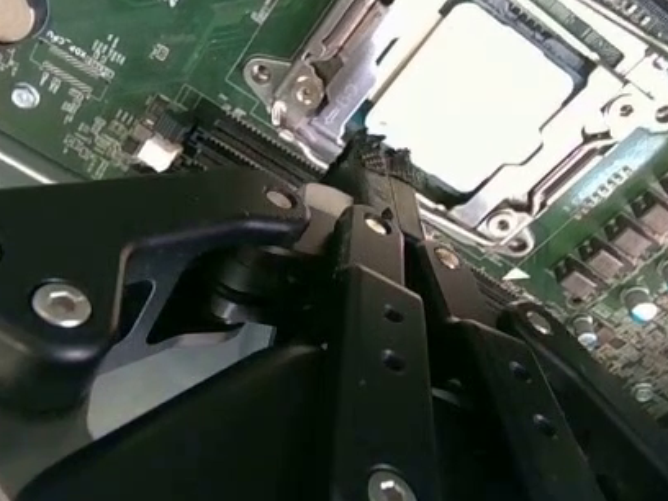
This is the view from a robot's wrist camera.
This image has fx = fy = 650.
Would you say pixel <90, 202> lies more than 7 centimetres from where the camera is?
Yep
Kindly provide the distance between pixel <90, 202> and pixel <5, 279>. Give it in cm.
2.0 centimetres
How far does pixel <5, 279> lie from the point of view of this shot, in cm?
6.9 centimetres
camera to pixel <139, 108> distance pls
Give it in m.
0.183 metres
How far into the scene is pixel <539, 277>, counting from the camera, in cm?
21.0 centimetres
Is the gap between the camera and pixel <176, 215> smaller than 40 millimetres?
Nope
